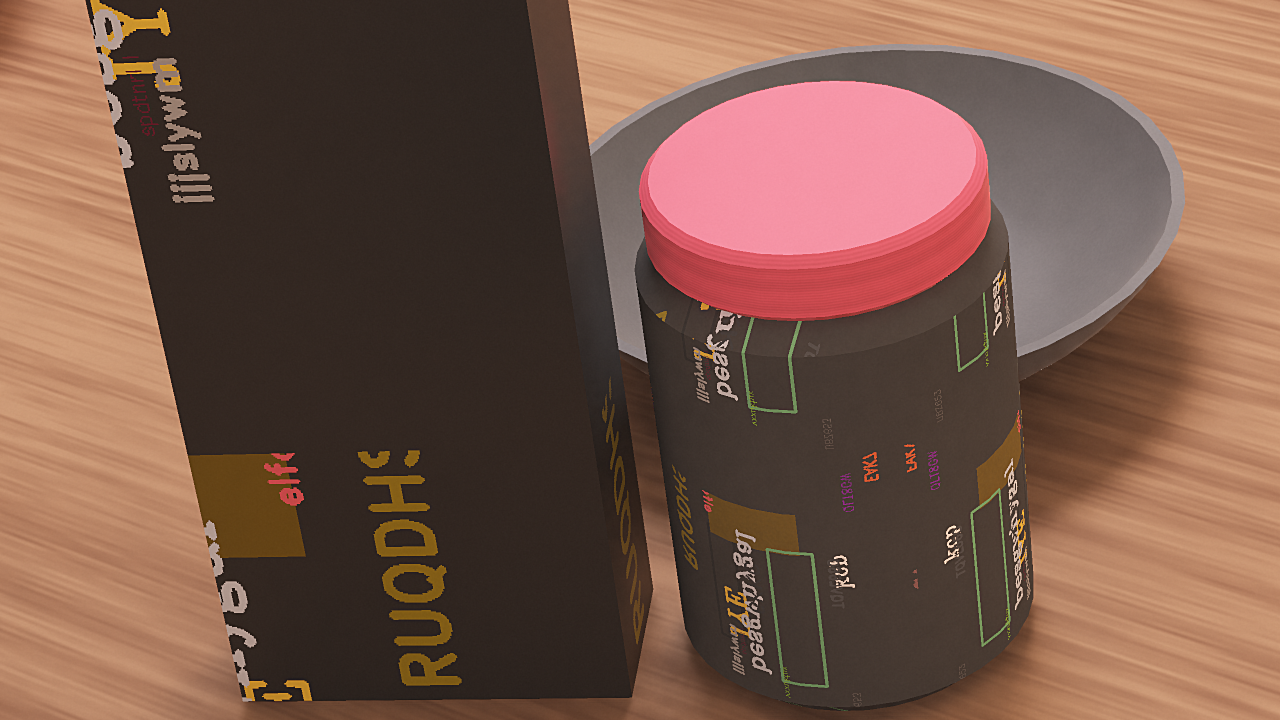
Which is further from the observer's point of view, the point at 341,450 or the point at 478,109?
the point at 341,450

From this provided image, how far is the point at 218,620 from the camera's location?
832mm

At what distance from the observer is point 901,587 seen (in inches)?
29.82

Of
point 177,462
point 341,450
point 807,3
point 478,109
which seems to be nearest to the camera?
point 478,109

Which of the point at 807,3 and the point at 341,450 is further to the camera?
the point at 807,3

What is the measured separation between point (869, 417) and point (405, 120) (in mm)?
105

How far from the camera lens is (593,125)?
988 millimetres

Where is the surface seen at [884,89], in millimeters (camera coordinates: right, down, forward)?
(49, -54, 765)

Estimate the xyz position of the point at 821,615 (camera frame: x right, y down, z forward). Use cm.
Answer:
(3.6, 5.1, 76.1)

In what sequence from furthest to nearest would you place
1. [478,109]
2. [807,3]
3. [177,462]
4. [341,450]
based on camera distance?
[807,3] > [177,462] > [341,450] > [478,109]

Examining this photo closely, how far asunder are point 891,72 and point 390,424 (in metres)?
0.226

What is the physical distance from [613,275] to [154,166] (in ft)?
0.617

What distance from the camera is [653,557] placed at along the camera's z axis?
83.2 cm

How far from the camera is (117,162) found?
100.1cm

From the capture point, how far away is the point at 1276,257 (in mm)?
901

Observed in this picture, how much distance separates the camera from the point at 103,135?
1014 millimetres

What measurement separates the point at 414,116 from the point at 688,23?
1.042ft

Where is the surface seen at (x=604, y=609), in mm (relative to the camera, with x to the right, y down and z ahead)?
(-7, 51, 780)

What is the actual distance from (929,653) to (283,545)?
5.24 inches

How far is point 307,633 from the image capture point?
0.793 m

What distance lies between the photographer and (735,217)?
0.732 m

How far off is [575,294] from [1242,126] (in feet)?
0.883

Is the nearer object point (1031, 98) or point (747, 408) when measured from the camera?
point (747, 408)
